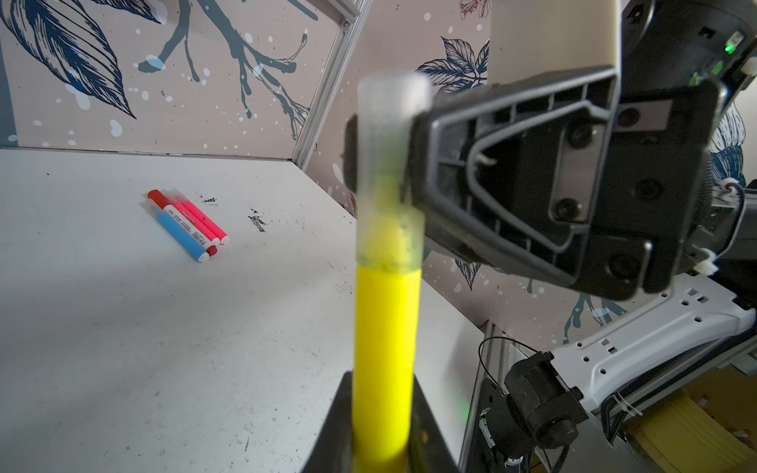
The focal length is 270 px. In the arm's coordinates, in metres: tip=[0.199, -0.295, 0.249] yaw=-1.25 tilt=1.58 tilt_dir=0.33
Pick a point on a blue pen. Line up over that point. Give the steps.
Blue pen: at (166, 220)
Spot straight below the gripper: (374, 384)
Offset right in the image ≈ -0.236 m
Offset up in the image ≈ 0.304 m
Image right, in the arm's axes = (cos(yaw), sin(yaw)) = (cos(-1.25), sin(-1.25)) = (0.315, -0.949)
Image up, in the arm's axes = (-sin(yaw), cos(yaw)) = (0.949, 0.315)
Move = offset right × image right + offset up × image up = -0.236 × (0.315, -0.949) + 0.304 × (0.949, 0.315) = (0.214, 0.320) m
Target = tip + move = (0.199, -0.295) + (0.214, 0.320) = (0.413, 0.025) m
Length of the move = √(0.214² + 0.320²) = 0.385 m
Lined up to begin with (within 0.02 m)? 0.385 ≥ 0.02, so no
